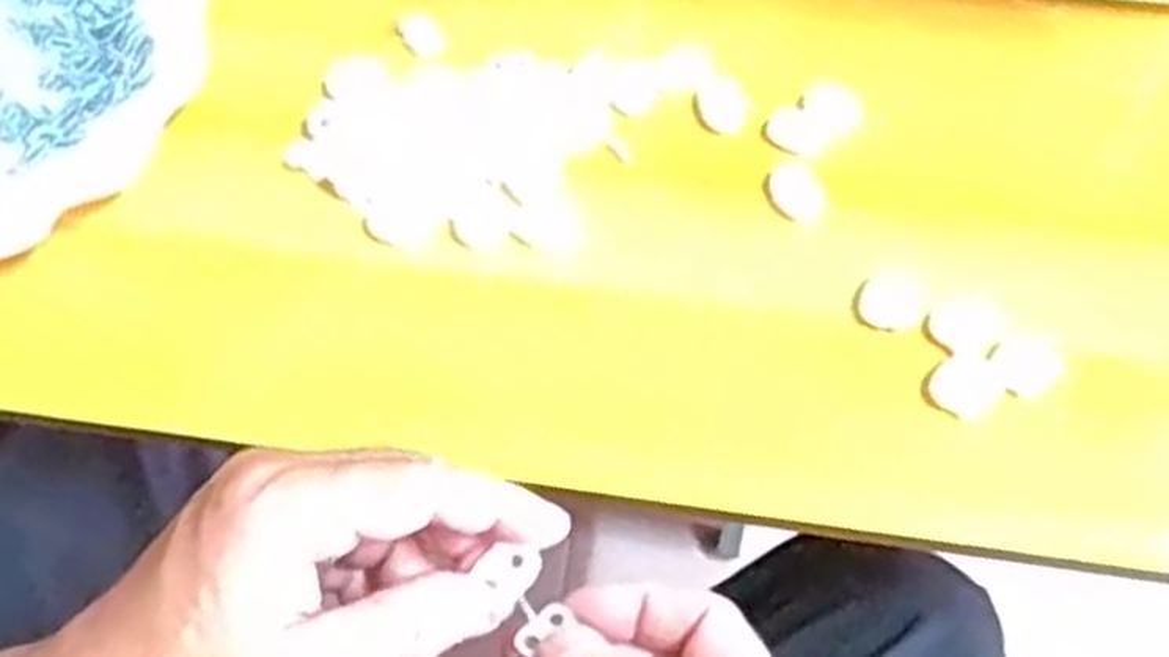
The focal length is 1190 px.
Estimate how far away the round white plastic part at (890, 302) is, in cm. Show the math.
Edges: (853, 302), (926, 302)
Physical size ≈ 2.6 cm
Apparent size = 926 − 853 = 73 px
Distance from the camera = focal length × physical size ÷ apparent size = 1190 × 2.6 ÷ 73 = 42.4 cm
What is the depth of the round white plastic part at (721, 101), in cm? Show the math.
Edges: (720, 76), (720, 134)
Physical size ≈ 2.3 cm
Apparent size = 134 − 76 = 58 px
Distance from the camera = focal length × physical size ÷ apparent size = 1190 × 2.3 ÷ 58 = 47.2 cm
